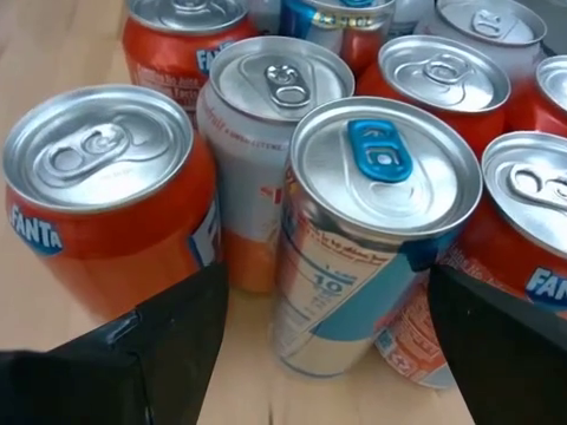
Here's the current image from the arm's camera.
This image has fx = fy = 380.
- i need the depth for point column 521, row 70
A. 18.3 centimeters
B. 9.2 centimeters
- A. 18.3 centimeters
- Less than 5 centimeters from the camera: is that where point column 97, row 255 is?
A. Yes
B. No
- B. No
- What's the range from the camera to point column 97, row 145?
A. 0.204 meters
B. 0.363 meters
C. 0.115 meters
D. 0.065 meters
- C. 0.115 meters
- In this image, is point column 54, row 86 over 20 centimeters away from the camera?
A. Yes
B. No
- A. Yes
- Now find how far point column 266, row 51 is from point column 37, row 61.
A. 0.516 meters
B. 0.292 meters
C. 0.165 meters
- B. 0.292 meters
